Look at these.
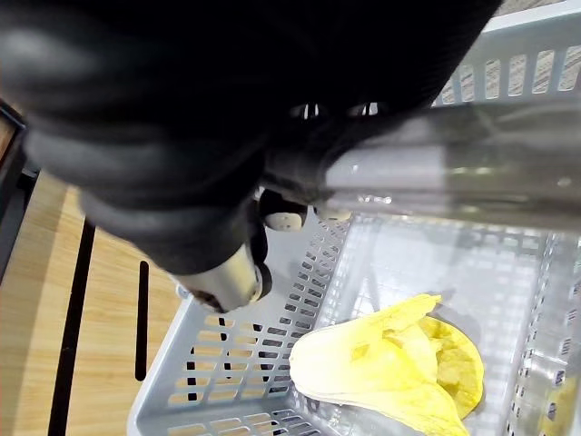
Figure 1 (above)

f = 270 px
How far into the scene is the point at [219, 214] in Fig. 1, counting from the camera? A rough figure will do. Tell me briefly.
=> Somewhere near 0.06 m.
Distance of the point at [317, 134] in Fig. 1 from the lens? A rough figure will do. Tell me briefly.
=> Around 0.07 m.
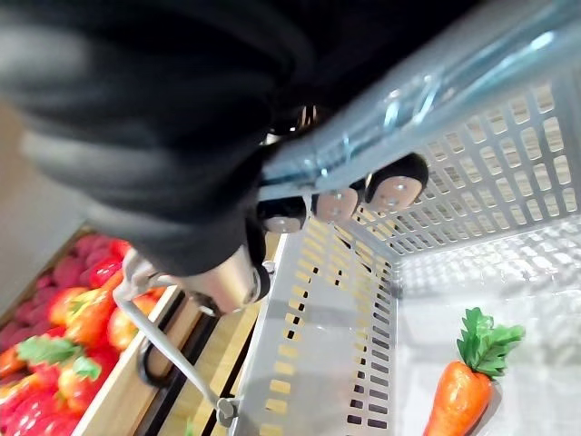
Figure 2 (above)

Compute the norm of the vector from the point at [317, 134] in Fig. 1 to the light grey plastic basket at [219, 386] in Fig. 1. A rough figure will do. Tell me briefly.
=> My estimate is 0.27 m.
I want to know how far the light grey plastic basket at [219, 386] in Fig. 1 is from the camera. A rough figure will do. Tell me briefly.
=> Looks like 0.26 m.
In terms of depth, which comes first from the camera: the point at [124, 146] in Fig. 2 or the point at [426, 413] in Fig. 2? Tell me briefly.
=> Going with the point at [124, 146] in Fig. 2.
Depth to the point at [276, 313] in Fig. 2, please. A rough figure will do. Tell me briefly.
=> Roughly 0.23 m.
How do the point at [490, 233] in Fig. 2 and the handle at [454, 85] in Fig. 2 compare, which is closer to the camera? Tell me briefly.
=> The handle at [454, 85] in Fig. 2 is closer to the camera.
